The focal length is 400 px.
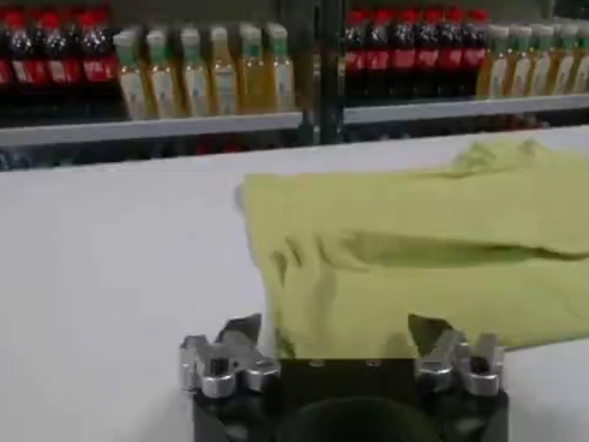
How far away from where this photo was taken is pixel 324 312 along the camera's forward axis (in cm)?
25.8

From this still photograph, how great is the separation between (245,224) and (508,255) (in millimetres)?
229

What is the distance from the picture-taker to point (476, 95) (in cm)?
114.9

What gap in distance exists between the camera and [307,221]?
0.369m

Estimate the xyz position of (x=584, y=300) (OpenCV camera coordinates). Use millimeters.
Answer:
(201, 55, 261)

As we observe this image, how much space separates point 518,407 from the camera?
19.1 cm

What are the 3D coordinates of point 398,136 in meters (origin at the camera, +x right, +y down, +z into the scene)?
(0.344, -0.278, 1.290)

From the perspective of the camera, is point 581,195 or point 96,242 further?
point 581,195

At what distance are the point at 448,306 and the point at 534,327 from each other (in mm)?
53

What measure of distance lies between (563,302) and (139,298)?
0.291 m

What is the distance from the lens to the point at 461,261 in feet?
1.023

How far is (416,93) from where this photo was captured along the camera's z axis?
111.0 centimetres

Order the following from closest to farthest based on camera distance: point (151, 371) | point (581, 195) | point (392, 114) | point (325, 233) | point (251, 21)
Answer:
point (151, 371) → point (325, 233) → point (581, 195) → point (392, 114) → point (251, 21)

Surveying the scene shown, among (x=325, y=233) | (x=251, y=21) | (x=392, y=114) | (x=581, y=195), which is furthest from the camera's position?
(x=251, y=21)

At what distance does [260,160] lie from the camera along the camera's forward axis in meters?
0.522

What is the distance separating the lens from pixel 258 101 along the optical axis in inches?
40.71

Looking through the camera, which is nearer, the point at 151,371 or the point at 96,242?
the point at 151,371

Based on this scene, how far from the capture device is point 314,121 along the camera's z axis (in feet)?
3.217

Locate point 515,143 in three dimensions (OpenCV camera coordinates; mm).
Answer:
(322, -113, 560)

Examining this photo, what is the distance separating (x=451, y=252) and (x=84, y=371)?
0.885 feet

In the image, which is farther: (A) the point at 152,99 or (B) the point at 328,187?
(A) the point at 152,99

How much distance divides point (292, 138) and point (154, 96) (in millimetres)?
412

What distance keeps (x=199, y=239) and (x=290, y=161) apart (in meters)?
0.209
